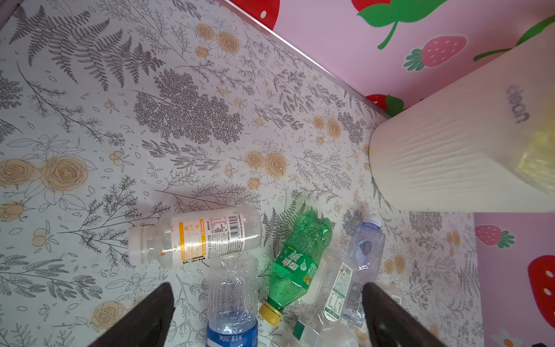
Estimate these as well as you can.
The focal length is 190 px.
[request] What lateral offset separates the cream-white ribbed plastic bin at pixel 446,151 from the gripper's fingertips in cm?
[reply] right: 29.8
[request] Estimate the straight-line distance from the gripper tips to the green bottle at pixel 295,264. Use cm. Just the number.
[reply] 18.8
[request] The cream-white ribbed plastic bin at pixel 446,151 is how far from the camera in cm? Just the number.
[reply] 32.2
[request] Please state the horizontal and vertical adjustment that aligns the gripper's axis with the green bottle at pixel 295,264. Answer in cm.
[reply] right: 3.9, down: 12.9
